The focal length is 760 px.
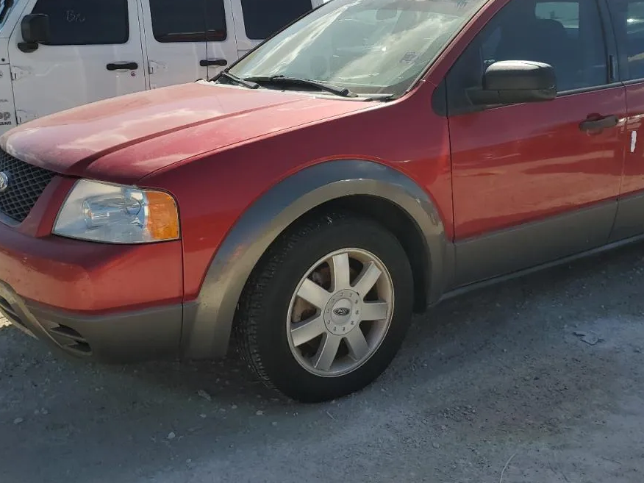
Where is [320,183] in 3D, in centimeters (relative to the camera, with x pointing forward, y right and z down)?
(289, 0, -22)

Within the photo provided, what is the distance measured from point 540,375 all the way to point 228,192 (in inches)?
65.9

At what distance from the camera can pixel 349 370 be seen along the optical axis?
3.18 m

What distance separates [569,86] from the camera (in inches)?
145

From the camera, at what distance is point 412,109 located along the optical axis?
3.15 m

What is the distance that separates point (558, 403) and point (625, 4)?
2.20m

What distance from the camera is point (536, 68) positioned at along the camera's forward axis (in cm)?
313

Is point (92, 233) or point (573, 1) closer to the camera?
point (92, 233)

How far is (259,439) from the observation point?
295cm

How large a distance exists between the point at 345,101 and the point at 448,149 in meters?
0.49

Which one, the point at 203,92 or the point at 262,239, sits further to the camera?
the point at 203,92

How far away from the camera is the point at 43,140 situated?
3165 millimetres

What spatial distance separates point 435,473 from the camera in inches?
107

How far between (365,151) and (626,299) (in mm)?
2099

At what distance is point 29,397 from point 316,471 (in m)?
1.35

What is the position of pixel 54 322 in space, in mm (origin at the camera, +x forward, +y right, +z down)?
(2760, -952, 286)

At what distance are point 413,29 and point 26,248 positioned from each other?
1.99 metres

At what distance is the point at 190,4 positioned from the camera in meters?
7.03

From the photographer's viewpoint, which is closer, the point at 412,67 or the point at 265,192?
the point at 265,192

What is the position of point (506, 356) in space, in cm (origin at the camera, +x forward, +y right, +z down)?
(360, 88, 54)

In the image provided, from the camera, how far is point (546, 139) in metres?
3.52

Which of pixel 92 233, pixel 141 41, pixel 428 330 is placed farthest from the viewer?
pixel 141 41

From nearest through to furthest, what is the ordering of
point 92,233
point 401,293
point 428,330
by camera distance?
point 92,233, point 401,293, point 428,330
